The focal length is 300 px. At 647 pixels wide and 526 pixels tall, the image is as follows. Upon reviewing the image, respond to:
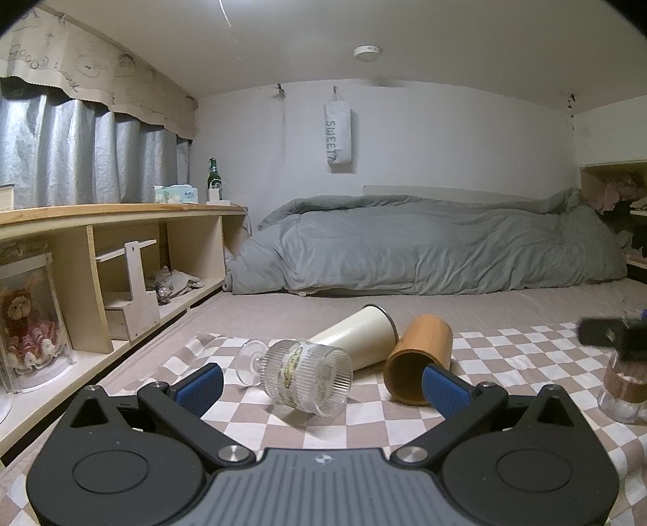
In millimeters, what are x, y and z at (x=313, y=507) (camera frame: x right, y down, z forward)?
(-2, 39, 46)

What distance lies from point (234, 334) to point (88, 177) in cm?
71.7

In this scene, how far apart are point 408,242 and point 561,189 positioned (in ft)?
3.853

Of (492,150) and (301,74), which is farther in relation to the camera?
(492,150)

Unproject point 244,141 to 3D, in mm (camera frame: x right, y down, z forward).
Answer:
(-401, -769, 1346)

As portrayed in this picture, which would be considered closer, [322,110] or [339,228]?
[339,228]

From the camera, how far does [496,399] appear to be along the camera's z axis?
8.1 centimetres

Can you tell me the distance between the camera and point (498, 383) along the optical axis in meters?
0.334

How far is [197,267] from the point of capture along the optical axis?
3.767ft

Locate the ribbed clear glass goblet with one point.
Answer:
(301,378)

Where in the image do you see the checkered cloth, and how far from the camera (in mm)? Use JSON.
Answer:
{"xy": [506, 364], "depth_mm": 375}

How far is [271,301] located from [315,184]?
70.3 centimetres

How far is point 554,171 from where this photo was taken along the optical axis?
1.265 metres

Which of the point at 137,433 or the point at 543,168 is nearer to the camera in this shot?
the point at 137,433

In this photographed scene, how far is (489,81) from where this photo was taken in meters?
1.067

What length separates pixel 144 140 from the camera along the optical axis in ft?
3.256

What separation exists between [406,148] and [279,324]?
43.15 inches

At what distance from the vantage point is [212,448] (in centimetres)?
6.3

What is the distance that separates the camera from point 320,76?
120.1cm
